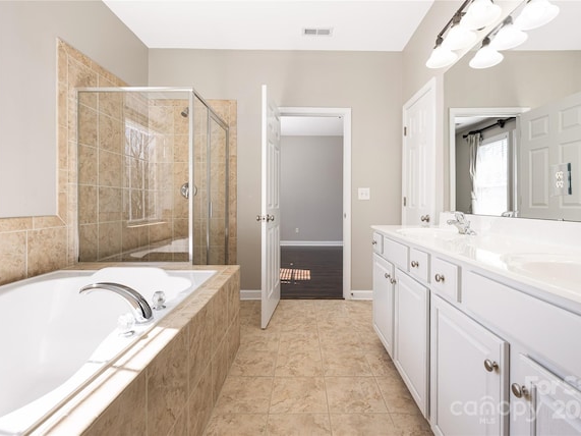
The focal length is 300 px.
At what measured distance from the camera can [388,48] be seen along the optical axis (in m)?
3.00

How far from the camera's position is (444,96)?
6.73 feet

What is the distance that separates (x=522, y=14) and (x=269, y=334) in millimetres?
2402

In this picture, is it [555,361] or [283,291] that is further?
[283,291]

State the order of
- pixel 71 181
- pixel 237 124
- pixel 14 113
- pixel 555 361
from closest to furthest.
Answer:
pixel 555 361, pixel 14 113, pixel 71 181, pixel 237 124

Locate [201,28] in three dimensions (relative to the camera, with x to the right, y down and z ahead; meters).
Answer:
(-0.80, -1.73, 2.78)

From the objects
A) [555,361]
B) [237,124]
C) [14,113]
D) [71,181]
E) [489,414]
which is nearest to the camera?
[555,361]

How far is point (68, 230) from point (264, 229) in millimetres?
1316

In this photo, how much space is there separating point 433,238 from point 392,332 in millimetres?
601

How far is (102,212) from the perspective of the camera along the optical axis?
227 centimetres

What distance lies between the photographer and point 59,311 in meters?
1.60

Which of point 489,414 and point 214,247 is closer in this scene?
point 489,414

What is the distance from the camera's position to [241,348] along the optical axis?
2091 millimetres

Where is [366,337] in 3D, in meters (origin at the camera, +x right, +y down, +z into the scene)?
(0.58, 0.90, 2.23)

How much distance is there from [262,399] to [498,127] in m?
1.85

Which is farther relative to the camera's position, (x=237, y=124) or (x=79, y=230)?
(x=237, y=124)

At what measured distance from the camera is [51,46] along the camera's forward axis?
1931 millimetres

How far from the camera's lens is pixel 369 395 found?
1.56 meters

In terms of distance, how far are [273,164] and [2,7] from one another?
1.85 meters

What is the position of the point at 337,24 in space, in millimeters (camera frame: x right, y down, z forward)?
(423, -1719, 2651)

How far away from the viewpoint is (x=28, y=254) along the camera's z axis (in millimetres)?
1759

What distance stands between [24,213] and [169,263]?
859 mm

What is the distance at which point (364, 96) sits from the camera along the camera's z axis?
3101 millimetres
